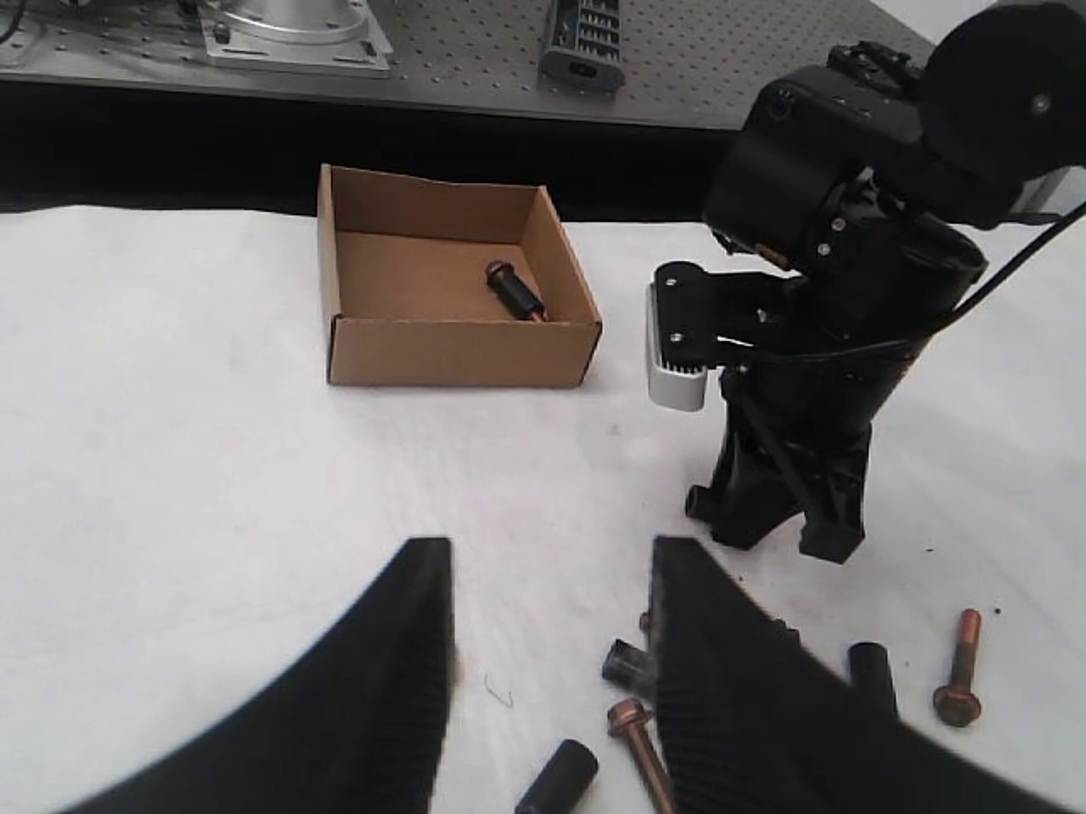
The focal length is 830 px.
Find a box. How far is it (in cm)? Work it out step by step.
Position in the image: (460, 353)
Endpoints: (320, 276), (585, 278)
Apparent size = sqrt((585 - 320)**2 + (278 - 276)**2) = 265 px
Real size ~ 15.5 cm
Depth = focal length * real size / apparent size = 830 * 15.5 / 265 = 48.5 cm
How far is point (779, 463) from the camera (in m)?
0.368
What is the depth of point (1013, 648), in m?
0.437
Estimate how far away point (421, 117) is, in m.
0.619
